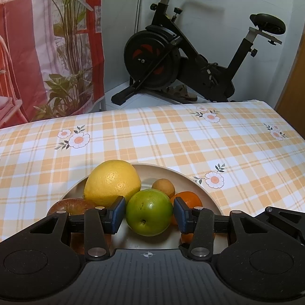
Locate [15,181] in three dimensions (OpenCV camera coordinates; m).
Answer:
(-0.214, 0.044, 0.211)

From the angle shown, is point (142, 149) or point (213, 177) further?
point (142, 149)

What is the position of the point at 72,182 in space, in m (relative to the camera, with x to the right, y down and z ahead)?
(-0.111, 0.040, 0.225)

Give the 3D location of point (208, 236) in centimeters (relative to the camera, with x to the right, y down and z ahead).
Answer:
(2.6, 3.8, 7.1)

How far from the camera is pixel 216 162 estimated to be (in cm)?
26.8

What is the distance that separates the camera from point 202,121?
0.34 meters

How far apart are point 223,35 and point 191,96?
0.57m

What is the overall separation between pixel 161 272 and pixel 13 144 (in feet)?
1.16

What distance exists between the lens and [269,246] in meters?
0.05

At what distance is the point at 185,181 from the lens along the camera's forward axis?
210 millimetres

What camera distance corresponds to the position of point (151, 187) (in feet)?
0.68

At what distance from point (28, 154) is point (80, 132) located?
0.341 ft

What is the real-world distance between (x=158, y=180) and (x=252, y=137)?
0.24 metres

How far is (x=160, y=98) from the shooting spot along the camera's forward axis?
52.79 inches

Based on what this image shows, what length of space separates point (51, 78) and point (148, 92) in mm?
904

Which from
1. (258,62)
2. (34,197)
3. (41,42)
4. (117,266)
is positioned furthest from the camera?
(258,62)

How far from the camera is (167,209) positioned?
0.463ft

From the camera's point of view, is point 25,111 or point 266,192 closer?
point 266,192

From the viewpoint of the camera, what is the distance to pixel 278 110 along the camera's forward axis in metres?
0.62

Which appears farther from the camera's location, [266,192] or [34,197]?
[266,192]

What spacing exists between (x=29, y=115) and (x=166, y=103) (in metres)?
0.99

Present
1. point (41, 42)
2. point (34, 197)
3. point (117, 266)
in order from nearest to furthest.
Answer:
point (117, 266)
point (34, 197)
point (41, 42)

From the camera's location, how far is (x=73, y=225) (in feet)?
0.30
